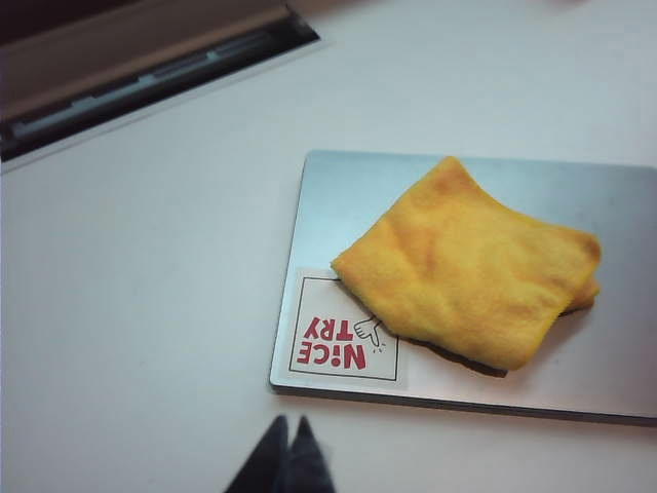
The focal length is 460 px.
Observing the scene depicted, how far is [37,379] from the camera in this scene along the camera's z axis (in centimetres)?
35.1

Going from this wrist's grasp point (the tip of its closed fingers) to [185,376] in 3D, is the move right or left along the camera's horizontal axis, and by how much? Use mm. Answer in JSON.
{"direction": "left", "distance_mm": 105}

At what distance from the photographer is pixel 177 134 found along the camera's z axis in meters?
0.488

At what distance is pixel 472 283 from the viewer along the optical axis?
32.7 cm

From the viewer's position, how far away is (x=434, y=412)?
334 millimetres

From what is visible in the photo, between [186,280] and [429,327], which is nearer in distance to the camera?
[429,327]

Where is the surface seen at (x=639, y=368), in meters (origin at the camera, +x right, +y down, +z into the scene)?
(0.211, 0.084, 0.328)

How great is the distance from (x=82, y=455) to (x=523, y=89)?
0.530 metres

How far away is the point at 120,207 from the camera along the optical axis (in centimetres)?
43.7

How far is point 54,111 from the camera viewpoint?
511 mm

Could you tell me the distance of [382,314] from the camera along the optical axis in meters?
0.337

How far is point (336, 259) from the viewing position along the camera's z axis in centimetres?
35.5

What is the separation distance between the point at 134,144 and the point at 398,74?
0.297 metres

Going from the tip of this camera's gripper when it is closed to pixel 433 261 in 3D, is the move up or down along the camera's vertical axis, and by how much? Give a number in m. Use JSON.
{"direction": "up", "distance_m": 0.028}

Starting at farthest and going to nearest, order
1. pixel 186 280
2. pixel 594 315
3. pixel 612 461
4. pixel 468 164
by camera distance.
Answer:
pixel 468 164 → pixel 186 280 → pixel 594 315 → pixel 612 461

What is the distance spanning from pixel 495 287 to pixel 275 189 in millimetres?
224

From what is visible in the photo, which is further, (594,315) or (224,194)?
(224,194)

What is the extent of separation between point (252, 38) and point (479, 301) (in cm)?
43.8

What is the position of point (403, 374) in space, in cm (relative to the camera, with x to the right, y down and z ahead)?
(4.7, 8.9, 32.9)

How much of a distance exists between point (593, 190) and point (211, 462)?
379 millimetres

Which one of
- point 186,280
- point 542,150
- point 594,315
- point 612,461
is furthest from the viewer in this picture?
point 542,150

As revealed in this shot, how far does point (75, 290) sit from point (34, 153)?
0.593ft

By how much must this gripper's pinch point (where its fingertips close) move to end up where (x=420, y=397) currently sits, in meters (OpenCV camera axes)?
(0.066, 0.065, 0.226)

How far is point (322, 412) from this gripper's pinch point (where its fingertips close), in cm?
25.3

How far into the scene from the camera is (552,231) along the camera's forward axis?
348 millimetres

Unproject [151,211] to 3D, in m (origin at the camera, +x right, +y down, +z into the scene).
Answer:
(-0.173, -0.034, 0.434)

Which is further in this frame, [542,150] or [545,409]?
[542,150]
